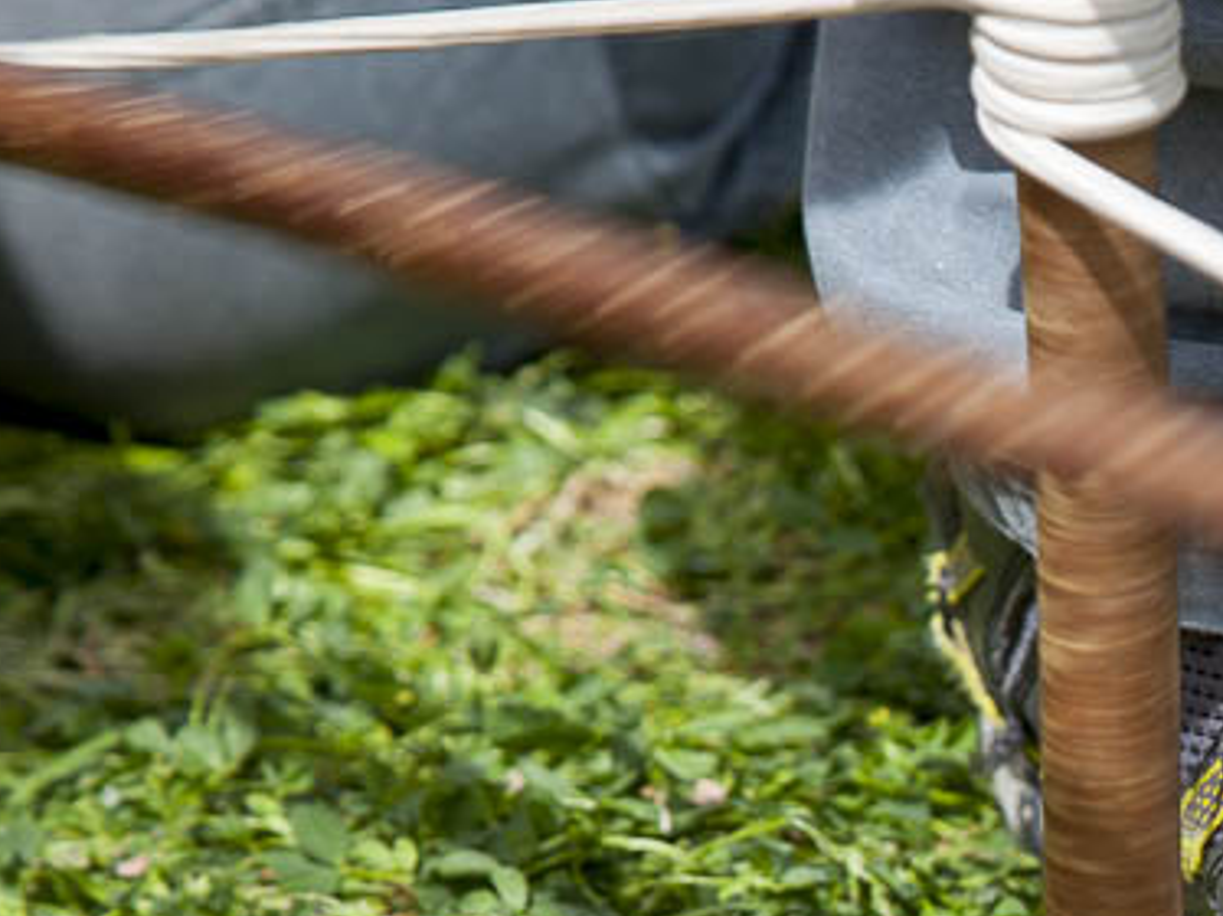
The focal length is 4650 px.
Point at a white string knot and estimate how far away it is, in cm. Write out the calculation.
Pixel: (1077, 53)
Opposite edges: (976, 67), (1178, 40)
Apparent size = sqrt((1178 - 976)**2 + (67 - 40)**2) = 204 px
Actual size ~ 2.4 cm
Depth = focal length * actual size / apparent size = 4650 * 2.4 / 204 = 54.7 cm
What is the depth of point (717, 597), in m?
0.85
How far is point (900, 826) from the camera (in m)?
0.78
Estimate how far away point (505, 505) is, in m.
0.88
